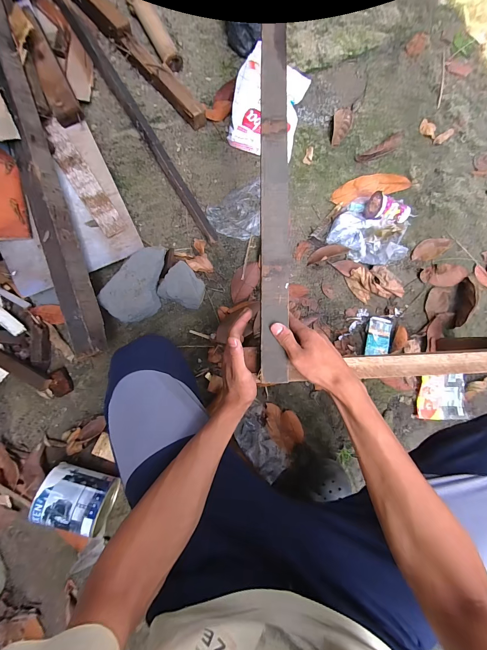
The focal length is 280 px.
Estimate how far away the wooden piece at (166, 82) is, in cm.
74.7
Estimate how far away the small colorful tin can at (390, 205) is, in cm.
73.7
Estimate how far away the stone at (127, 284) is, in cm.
67.7
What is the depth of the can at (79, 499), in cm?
59.1
